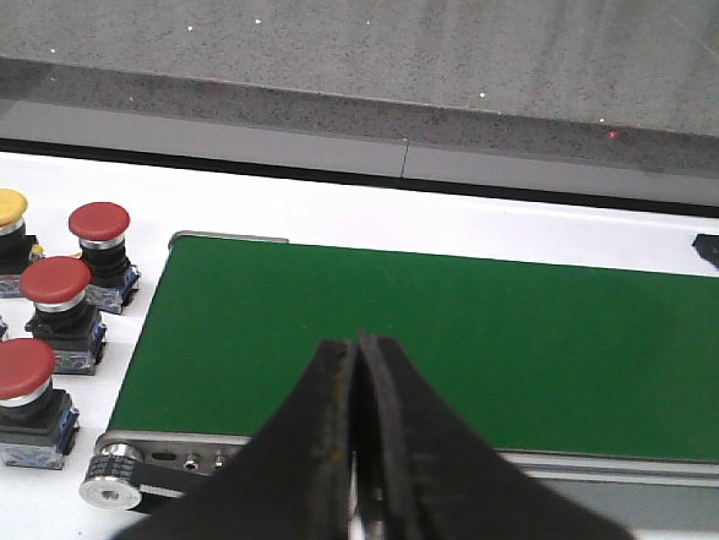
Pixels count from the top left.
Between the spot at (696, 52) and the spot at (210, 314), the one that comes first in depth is the spot at (210, 314).
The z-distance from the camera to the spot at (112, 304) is 433 millimetres.
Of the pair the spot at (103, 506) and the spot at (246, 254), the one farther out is the spot at (246, 254).
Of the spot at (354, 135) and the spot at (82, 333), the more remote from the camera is the spot at (354, 135).
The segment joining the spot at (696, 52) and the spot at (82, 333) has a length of 744 millimetres.
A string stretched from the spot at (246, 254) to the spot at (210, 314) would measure 58 millimetres.
